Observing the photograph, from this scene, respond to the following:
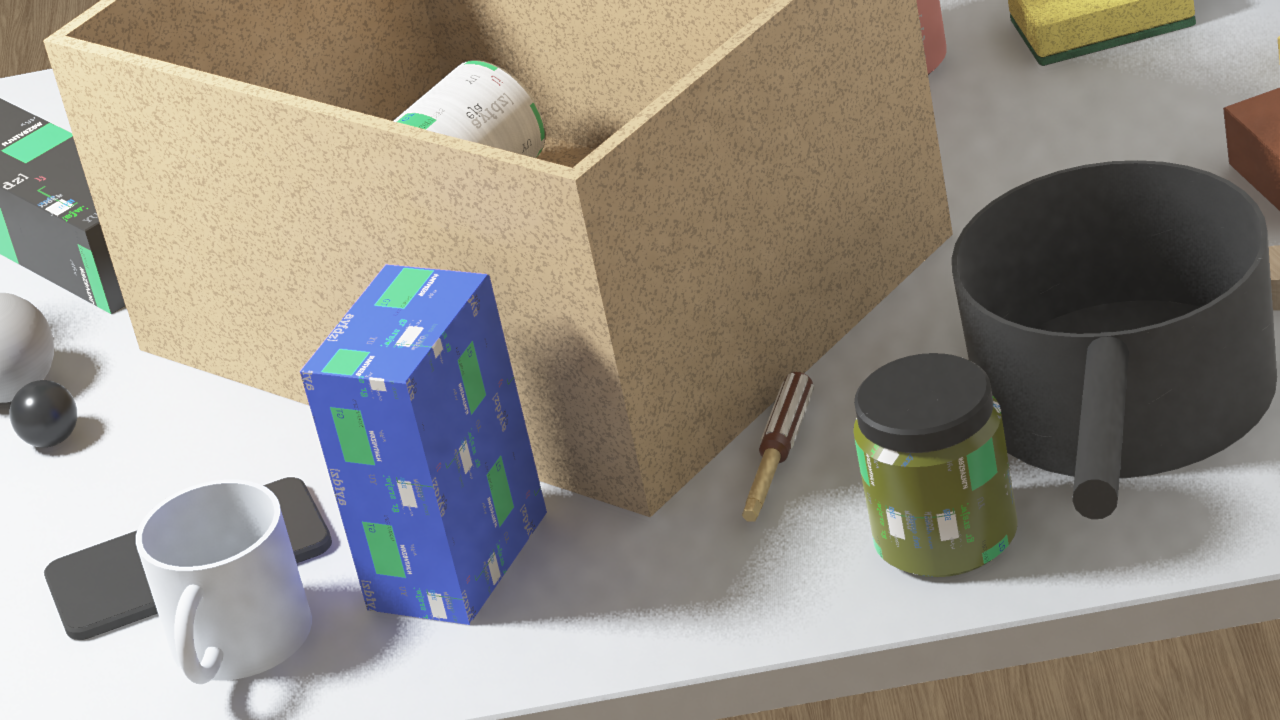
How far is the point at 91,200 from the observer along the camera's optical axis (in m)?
2.283

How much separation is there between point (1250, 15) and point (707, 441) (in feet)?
1.741

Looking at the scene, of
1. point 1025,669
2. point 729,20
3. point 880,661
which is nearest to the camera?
point 880,661

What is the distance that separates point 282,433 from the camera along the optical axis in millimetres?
2148

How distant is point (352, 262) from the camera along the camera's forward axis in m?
2.057

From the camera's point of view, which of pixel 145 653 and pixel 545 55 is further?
pixel 545 55

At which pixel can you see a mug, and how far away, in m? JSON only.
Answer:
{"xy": [224, 580], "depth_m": 1.928}

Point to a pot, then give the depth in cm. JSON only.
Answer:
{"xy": [1116, 279], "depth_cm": 209.0}

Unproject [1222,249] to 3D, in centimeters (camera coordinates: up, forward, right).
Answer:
(6.1, 204.2, 32.3)

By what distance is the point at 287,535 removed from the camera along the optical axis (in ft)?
6.444

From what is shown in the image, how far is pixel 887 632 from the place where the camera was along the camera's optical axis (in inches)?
74.74

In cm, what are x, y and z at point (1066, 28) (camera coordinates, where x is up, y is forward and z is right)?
(20.9, 232.2, 26.9)

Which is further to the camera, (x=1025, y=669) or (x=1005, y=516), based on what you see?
(x=1025, y=669)

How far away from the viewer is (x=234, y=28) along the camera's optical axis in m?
2.236

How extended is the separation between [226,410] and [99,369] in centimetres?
10.7

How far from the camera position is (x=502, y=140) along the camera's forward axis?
223.8cm

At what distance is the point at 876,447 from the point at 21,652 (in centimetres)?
49.1

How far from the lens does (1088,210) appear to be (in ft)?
6.776

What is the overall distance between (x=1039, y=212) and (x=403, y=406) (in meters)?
0.399
